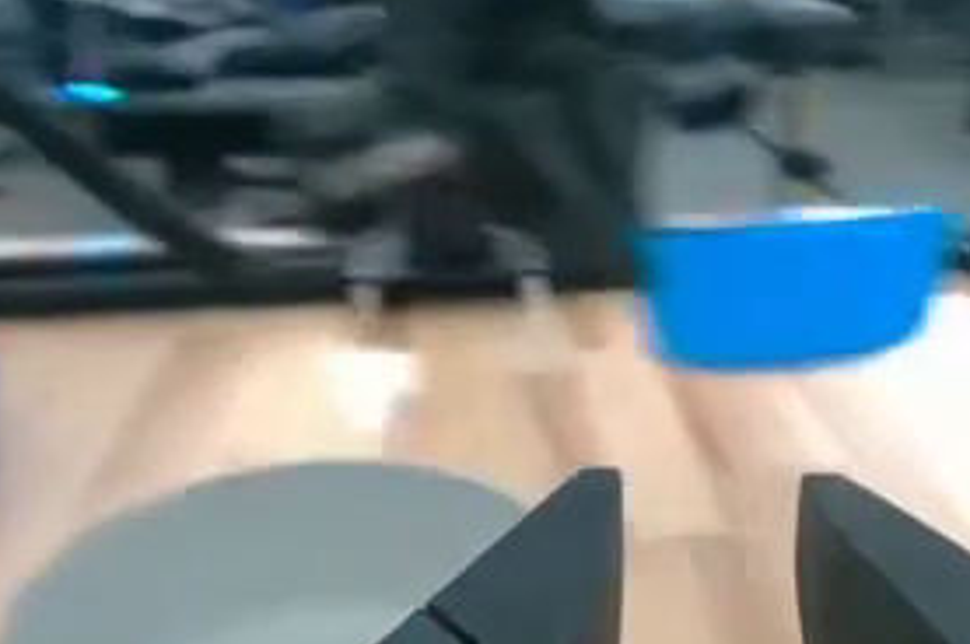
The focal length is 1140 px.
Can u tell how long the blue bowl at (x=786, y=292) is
Approx. 3.8 inches.
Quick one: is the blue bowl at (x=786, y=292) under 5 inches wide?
Yes.
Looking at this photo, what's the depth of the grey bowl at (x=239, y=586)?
Approx. 15.2 inches.
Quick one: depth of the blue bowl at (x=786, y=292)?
Approx. 13.8 inches.
